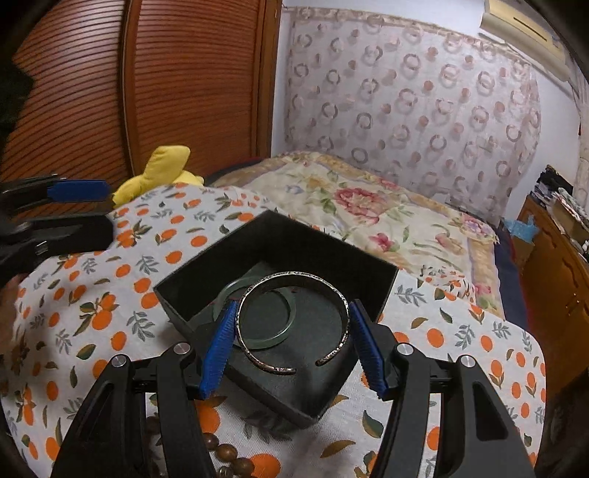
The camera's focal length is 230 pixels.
The black open box at (205, 268) or the yellow plush toy at (161, 172): which one is nearer the camera?
=> The black open box
Please tell me whether the spot at pixel (246, 166) or the spot at pixel (281, 299) is farther from the camera.
=> The spot at pixel (246, 166)
Looking at this photo, what's the depth of the spot at pixel (125, 192)?
=> Approx. 419 mm
